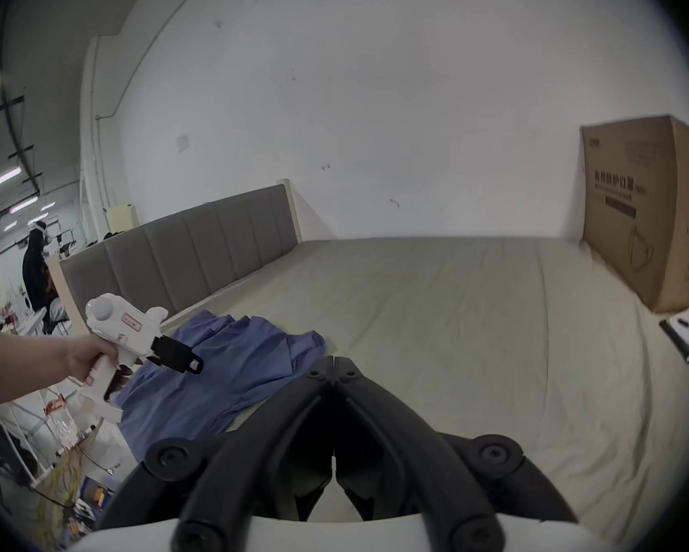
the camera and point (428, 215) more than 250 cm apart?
No.
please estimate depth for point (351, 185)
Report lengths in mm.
I'd estimate 1106 mm.
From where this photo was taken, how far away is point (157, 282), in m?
About 0.639 m.
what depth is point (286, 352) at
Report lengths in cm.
Depth: 44.4 cm.
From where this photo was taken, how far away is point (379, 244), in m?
Estimated at 1.047 m.
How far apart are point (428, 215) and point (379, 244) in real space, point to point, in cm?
Straight line: 26.6 cm.
